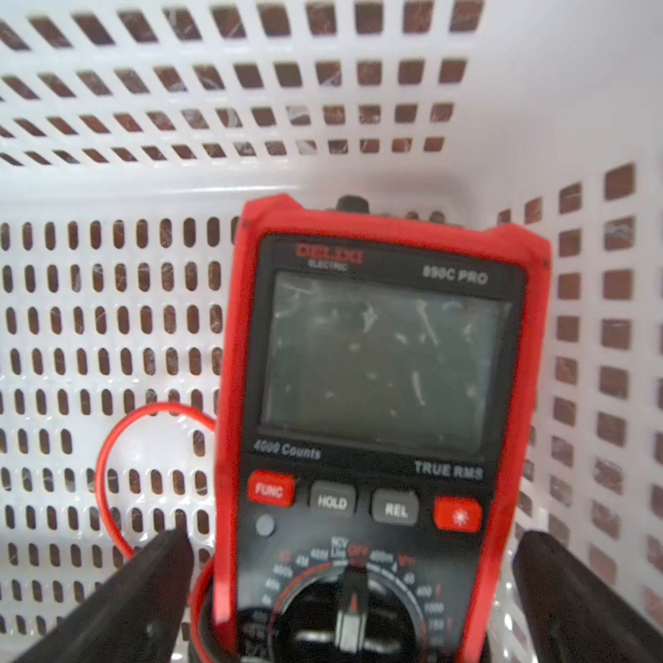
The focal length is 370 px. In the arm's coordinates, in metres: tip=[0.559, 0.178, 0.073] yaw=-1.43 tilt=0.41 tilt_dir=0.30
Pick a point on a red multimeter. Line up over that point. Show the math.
Red multimeter: at (387, 319)
Where the gripper would land: (353, 545)
Error right in the picture ≈ 0.008 m
Error up in the picture ≈ 0.053 m
Picture right, in the arm's axes = (cos(yaw), sin(yaw)) = (cos(-1.43), sin(-1.43)) = (0.140, -0.990)
Picture up, in the arm's axes = (-sin(yaw), cos(yaw)) = (0.990, 0.140)
Move = error right * picture right + error up * picture up = 0.008 * (0.140, -0.990) + 0.053 * (0.990, 0.140) = (0.054, 0.000) m
New position = tip + move = (0.559, 0.178) + (0.054, 0.000) = (0.613, 0.178) m
Length of the move = sqrt(0.054^2 + 0.000^2) = 0.054 m
Lined up before moving (within 0.02 m)? 0.054 >= 0.02, so no
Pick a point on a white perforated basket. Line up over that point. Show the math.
White perforated basket: at (59, 143)
Where the gripper would land: (353, 545)
Error right in the picture ≈ -0.097 m
Error up in the picture ≈ 0.105 m
Picture right, in the arm's axes = (cos(yaw), sin(yaw)) = (cos(-1.43), sin(-1.43)) = (0.140, -0.990)
Picture up, in the arm's axes = (-sin(yaw), cos(yaw)) = (0.990, 0.140)
Move = error right * picture right + error up * picture up = -0.097 * (0.140, -0.990) + 0.105 * (0.990, 0.140) = (0.090, 0.111) m
New position = tip + move = (0.559, 0.178) + (0.090, 0.111) = (0.649, 0.289) m
Length of the move = sqrt(0.090^2 + 0.111^2) = 0.143 m
Lined up before moving (within 0.02 m)? 0.143 >= 0.02, so no
